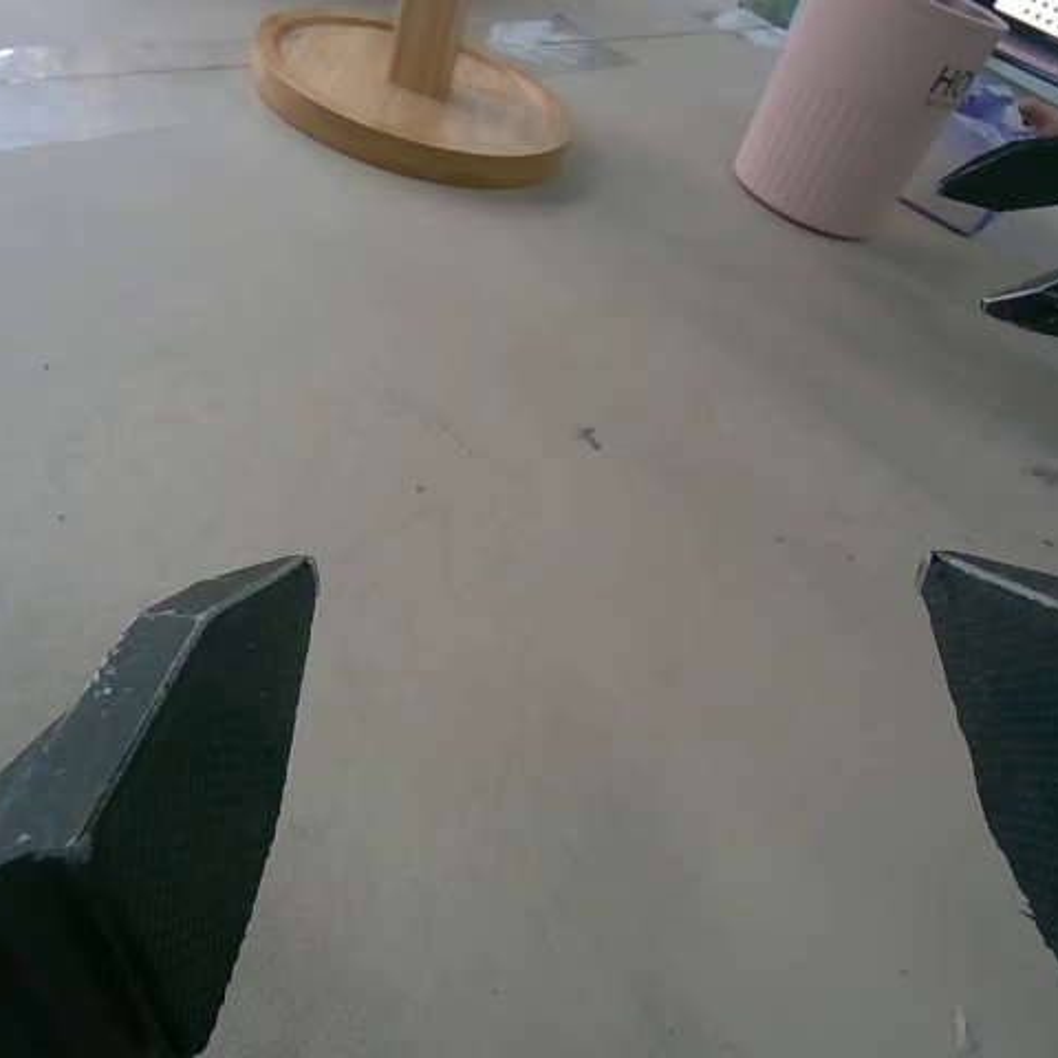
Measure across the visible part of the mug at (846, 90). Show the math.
Actual size ≈ 7.5 cm
Endpoints: (784, 50), (930, 144)
Size in the image = √((930 - 784)² + (144 - 50)²) = 174 px
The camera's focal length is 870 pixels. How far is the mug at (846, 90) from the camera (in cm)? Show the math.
Depth = focal length · actual size / size in the image = 870 · 7.5 / 174 = 37.5 cm
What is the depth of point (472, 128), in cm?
34.4
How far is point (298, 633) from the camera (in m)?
0.095
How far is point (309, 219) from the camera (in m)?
0.274
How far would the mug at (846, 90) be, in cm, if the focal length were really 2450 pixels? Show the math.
Depth = focal length · actual size / size in the image = 2450 · 7.5 / 174 = 105.6 cm
